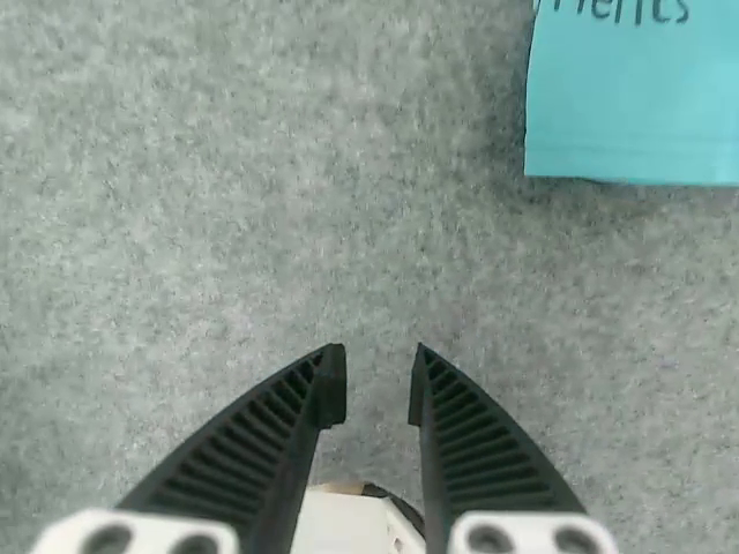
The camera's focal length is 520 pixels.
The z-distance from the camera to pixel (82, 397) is 25 cm.
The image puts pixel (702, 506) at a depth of 26 cm.
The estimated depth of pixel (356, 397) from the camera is 25 cm.
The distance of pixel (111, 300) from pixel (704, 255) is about 28 cm.
